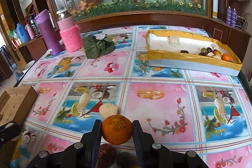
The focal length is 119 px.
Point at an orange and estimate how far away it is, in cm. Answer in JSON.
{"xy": [117, 129], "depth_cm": 10.3}
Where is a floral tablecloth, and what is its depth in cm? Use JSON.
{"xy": [156, 78], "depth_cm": 25.4}
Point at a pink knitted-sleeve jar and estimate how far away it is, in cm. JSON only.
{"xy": [70, 34], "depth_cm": 39.3}
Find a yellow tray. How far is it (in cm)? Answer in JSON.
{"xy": [191, 59], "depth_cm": 22.6}
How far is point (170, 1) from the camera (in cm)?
85.8
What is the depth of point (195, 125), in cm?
16.3
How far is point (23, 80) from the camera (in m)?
0.390
